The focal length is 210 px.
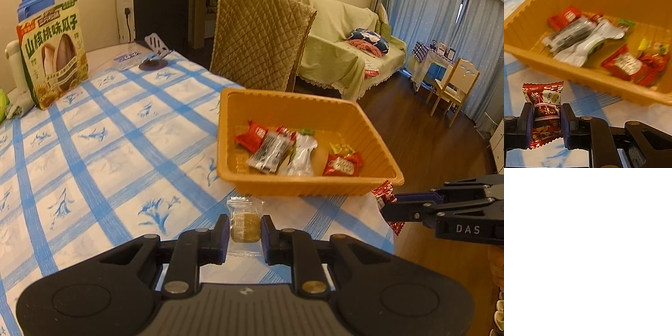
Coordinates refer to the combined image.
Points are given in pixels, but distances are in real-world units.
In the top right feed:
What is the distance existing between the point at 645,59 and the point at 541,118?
0.678ft

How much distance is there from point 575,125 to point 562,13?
1.008 ft

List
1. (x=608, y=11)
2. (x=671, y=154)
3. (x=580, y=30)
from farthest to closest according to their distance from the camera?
(x=608, y=11)
(x=580, y=30)
(x=671, y=154)

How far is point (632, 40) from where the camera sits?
0.352m

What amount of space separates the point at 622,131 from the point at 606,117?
0.184 meters

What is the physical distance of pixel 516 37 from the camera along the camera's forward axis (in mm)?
328

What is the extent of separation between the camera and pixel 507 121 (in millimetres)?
91

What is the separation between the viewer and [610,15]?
0.389m

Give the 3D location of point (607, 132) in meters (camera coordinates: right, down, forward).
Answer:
(0.008, 0.020, 0.087)

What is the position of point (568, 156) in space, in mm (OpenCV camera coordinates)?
(-21, 88, 249)

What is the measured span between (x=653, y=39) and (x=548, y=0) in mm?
205

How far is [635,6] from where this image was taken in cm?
35.8

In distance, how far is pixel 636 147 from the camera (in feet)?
0.260

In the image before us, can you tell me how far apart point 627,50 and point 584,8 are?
0.149 meters

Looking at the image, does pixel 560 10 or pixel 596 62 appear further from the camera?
pixel 560 10

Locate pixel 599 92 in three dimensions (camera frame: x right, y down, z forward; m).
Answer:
(0.016, 0.012, 0.300)

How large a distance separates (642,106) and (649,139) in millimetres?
199

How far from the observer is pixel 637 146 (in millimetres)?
77

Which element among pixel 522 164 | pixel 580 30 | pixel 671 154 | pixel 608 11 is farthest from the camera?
pixel 608 11

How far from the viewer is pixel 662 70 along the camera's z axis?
293 millimetres

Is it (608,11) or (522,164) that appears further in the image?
(608,11)

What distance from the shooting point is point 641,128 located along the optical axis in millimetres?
90

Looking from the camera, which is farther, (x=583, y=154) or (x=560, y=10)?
(x=560, y=10)
